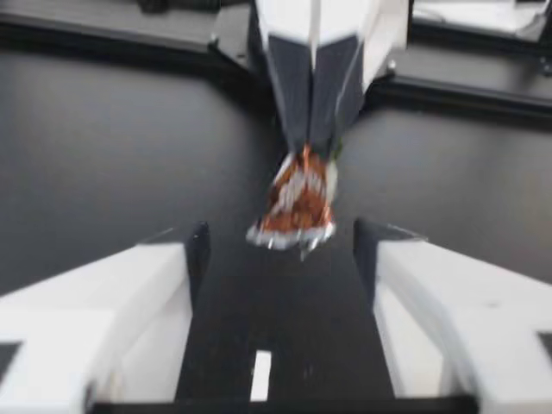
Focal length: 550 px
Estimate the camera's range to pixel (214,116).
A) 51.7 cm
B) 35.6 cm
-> A) 51.7 cm
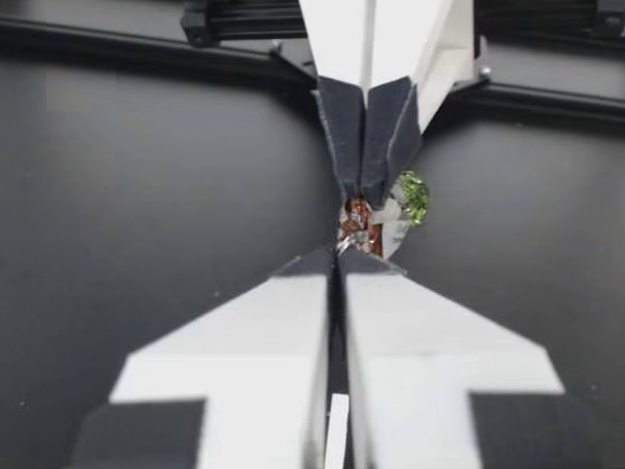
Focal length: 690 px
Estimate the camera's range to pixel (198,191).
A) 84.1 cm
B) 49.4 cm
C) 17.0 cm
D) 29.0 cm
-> B) 49.4 cm
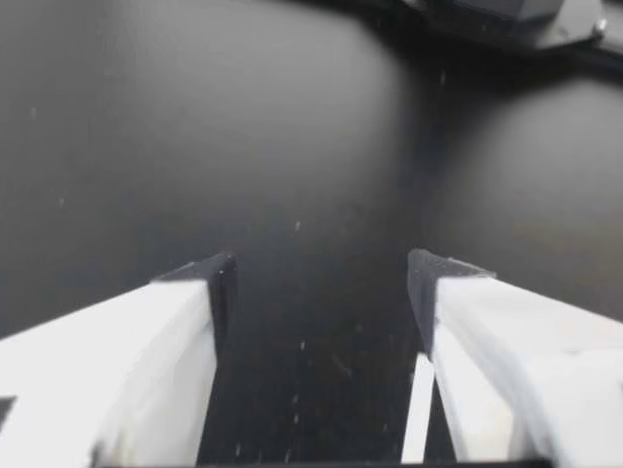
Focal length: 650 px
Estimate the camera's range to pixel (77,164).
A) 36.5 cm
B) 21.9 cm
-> A) 36.5 cm
